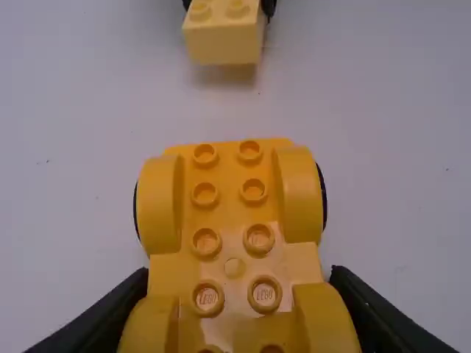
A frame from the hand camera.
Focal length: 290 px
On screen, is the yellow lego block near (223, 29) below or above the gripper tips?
above
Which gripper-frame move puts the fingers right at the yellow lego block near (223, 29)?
left by 0.008 metres, up by 0.076 metres, forward by 0.066 metres
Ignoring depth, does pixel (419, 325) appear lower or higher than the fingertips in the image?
lower
